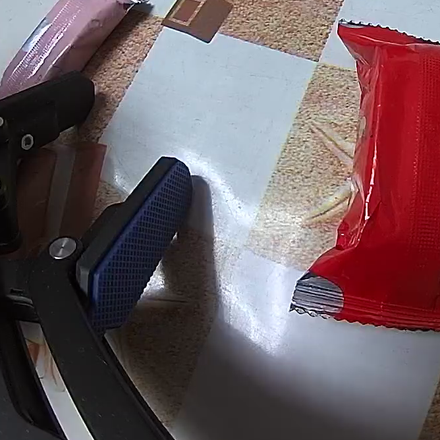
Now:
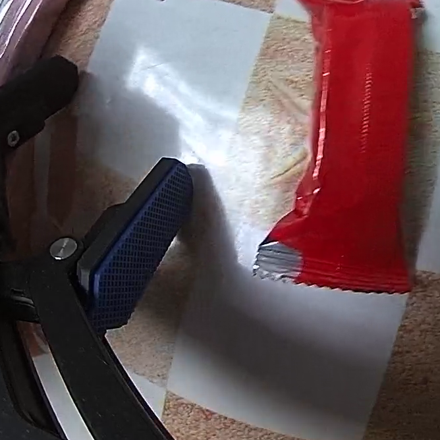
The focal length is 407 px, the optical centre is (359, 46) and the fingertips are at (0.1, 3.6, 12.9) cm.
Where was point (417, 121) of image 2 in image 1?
out of view
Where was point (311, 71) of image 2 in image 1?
[355, 115]
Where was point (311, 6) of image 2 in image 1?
[360, 49]
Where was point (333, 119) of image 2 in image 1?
[382, 153]
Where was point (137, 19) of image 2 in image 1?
[180, 58]
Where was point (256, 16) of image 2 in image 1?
[301, 63]
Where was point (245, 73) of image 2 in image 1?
[288, 115]
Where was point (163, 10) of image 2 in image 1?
[207, 52]
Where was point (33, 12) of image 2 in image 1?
[72, 37]
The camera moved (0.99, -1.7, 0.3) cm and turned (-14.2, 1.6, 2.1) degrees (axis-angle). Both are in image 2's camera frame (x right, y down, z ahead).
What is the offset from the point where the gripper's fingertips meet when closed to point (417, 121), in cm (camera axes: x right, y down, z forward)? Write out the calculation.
In image 1: out of view, so can't triangulate
Depth ≈ 11.7 cm
Right of the camera = (x − centre x) × depth ÷ focal length = (417 − 359) × 11.7 ÷ 407 = 1.7 cm
Down from the camera = (y − centre y) × depth ÷ focal length = (121 − 46) × 11.7 ÷ 407 = 2.2 cm
From the fingertips = (right, down, depth) − fingertips = (1.7, 2.2, 11.7) − (0.1, 3.6, 12.9) = (1.6, -1.4, -1.2) cm
Between the fingers? maybe
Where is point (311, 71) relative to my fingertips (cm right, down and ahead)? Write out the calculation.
In image 1: (355, 115)
Lens distortion: small
Without the rotation = (355, 115) rotated by (14.2, -1.6, -2.1) degrees = (344, 14)
Disparity in y = 14 − 71 = -57 px
Pixels from centre = 14 − 46 = -32 px
Depth = (focal length × move down − pixels from centre × move ahead) ÷ disparity = (407 × (-1.7) − (-32) × 0.3) ÷ (-57) = (-691.9 − (-9.6)) ÷ (-57) = -682.3 ÷ (-57) = 12.0 cm
Right of the camera = (x − centre x) × depth ÷ focal length = (311 − 359) × 12.0 ÷ 407 = -1.4 cm
Down from the camera = (y − centre y) × depth ÷ focal length = (71 − 46) × 12.0 ÷ 407 = 0.7 cm
From the fingertips = (right, down, depth) − fingertips = (-1.4, 0.7, 12.0) − (0.1, 3.6, 12.9) = (-1.5, -2.9, -0.9) cm
Between the fingers? no
